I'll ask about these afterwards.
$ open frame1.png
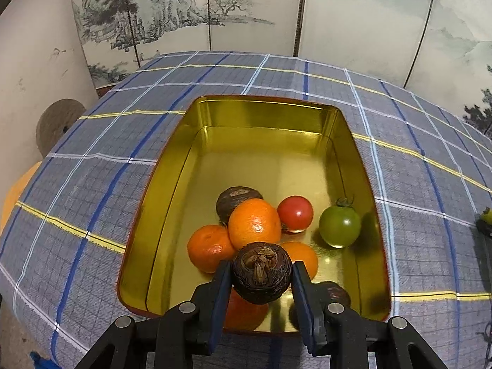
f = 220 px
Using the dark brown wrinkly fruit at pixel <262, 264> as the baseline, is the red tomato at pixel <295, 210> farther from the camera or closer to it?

Farther

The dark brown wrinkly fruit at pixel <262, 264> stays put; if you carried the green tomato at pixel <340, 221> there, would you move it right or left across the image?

Left

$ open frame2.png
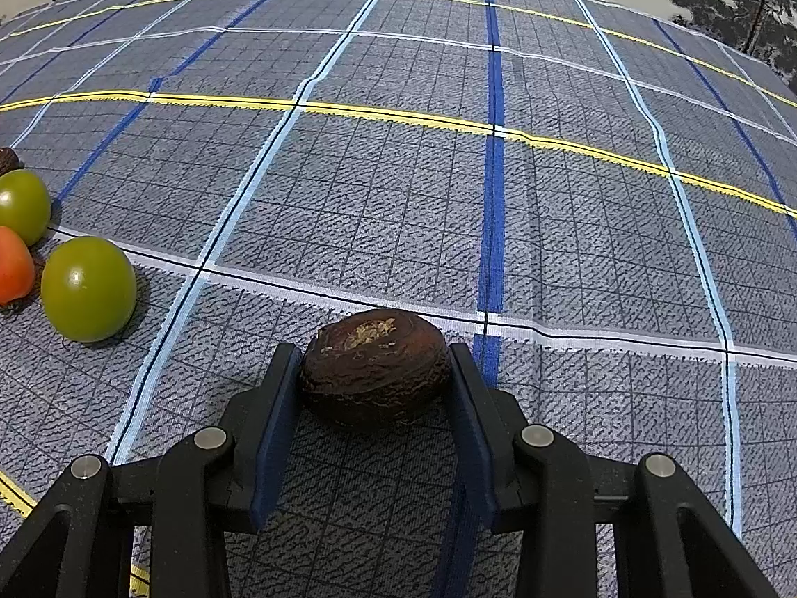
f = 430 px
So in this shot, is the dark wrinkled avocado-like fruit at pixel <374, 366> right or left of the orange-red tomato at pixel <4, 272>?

Right

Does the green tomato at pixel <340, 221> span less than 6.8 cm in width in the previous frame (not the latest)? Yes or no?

Yes

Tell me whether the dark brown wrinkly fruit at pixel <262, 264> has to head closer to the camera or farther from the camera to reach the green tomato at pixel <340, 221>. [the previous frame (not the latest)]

Farther

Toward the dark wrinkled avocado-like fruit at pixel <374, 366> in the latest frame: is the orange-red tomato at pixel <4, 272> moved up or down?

Down

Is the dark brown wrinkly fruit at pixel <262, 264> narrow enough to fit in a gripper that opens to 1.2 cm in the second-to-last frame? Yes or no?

No

